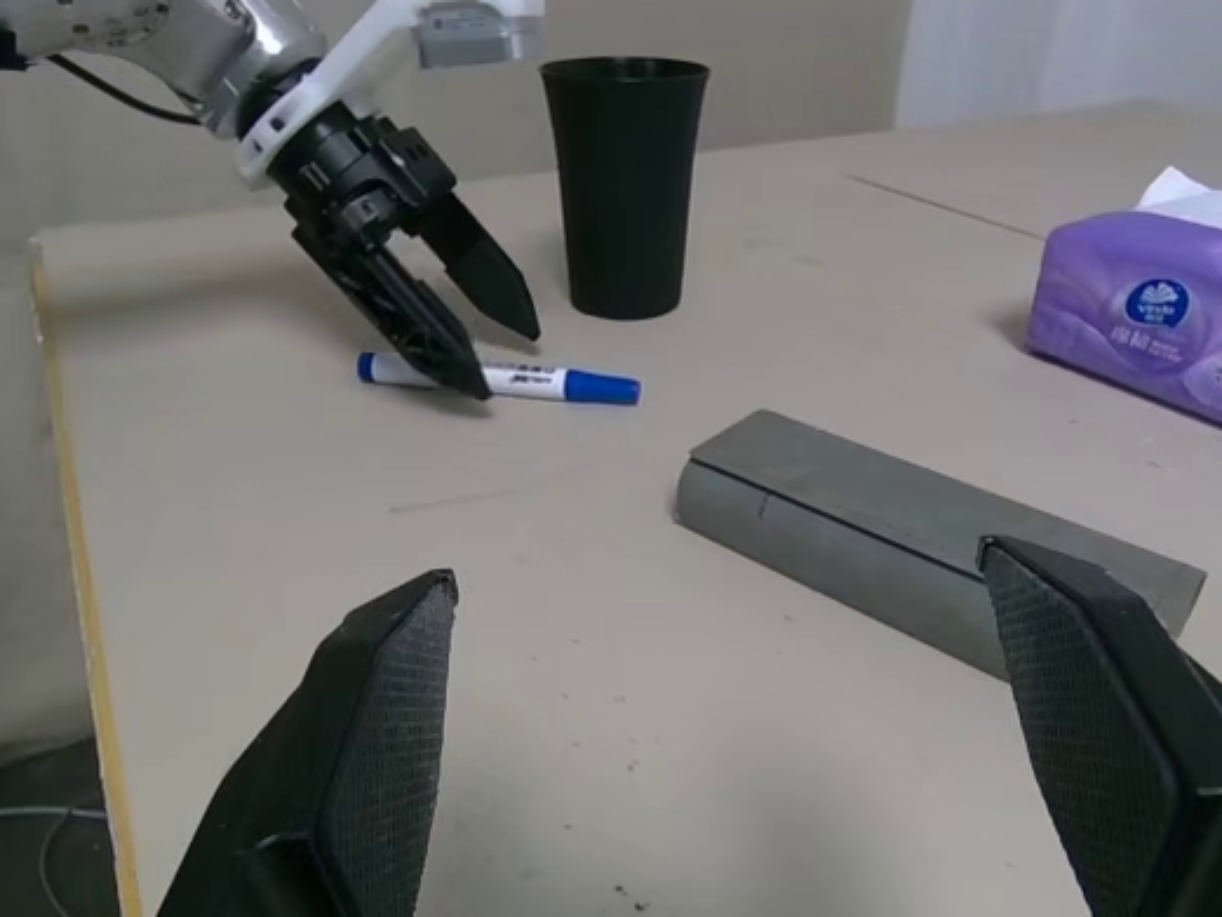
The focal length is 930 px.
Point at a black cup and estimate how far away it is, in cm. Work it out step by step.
Pixel: (621, 186)
Edges: (625, 57), (625, 320)
Size in pixels = 320 − 57 = 263 px
Real size ≈ 13.7 cm
Distance from the camera = focal length × real size ÷ size in pixels = 930 × 13.7 ÷ 263 = 48.4 cm
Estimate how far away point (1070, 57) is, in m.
1.209
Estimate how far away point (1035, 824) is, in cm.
22.7
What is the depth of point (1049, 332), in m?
0.446
